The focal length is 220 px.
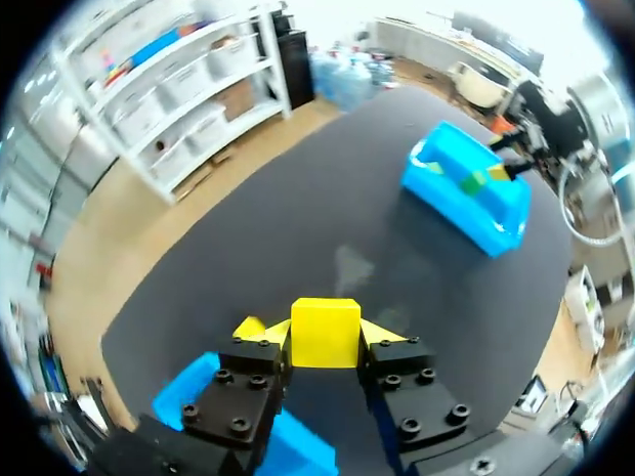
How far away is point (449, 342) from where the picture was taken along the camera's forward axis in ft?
0.818

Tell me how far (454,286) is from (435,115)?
0.452 metres

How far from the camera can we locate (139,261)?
45.69 inches

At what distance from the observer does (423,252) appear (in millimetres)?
308

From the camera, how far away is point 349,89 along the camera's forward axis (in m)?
1.311

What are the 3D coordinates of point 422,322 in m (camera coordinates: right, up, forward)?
(0.150, -0.122, 0.267)

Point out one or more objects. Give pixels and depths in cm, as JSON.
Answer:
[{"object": "yellow cube", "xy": [325, 322], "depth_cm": 10.0}]

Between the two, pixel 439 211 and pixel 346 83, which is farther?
pixel 346 83

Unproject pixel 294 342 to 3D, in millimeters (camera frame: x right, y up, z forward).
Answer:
(-12, -52, 99)

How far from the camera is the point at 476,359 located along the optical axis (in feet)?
0.751

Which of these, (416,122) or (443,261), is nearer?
(443,261)

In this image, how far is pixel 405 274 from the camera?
0.297 meters

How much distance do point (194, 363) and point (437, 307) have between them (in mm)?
345

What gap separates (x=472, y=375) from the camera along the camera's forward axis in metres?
0.219

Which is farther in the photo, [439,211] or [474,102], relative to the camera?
[474,102]

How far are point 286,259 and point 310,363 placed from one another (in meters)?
0.230

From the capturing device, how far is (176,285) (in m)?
0.315

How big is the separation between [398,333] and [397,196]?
225 mm
